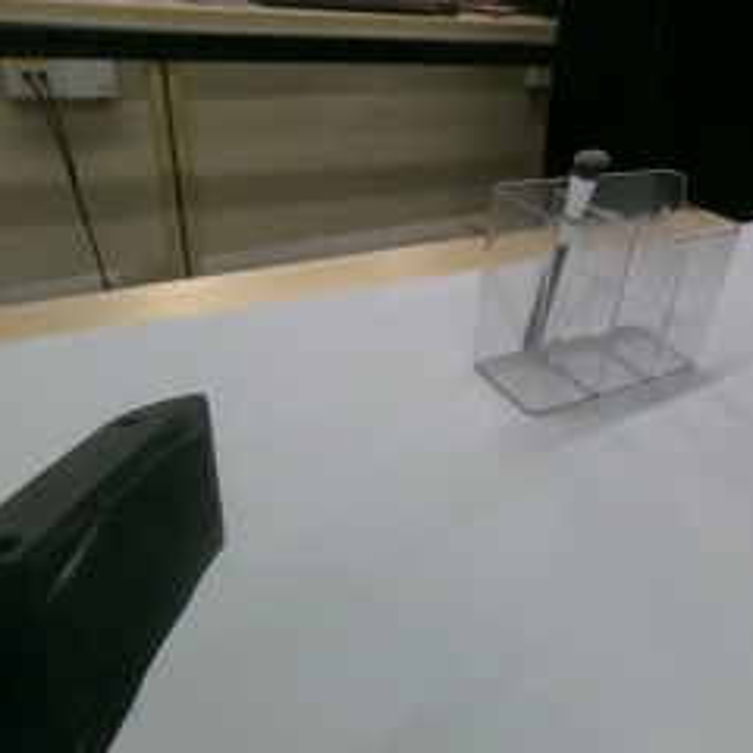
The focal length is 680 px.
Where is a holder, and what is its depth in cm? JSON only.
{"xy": [597, 302], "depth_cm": 32.0}
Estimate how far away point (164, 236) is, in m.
1.409
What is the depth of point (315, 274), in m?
0.511
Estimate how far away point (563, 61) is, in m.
1.327
